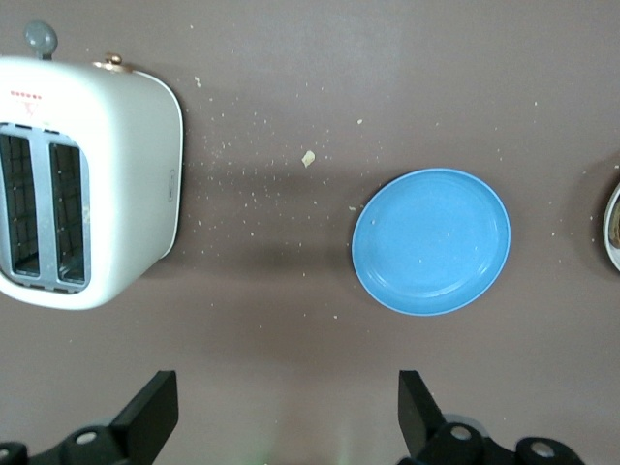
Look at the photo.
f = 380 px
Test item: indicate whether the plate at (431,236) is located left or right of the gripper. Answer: Right.
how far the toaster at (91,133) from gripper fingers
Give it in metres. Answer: Approx. 0.260 metres.
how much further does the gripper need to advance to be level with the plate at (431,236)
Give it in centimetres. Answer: Approx. 32.9 centimetres.
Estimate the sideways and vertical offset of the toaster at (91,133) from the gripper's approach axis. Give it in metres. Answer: Left 0.168 metres, then up 0.133 metres.
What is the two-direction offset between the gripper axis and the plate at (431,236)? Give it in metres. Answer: Right 0.164 metres, then up 0.033 metres.
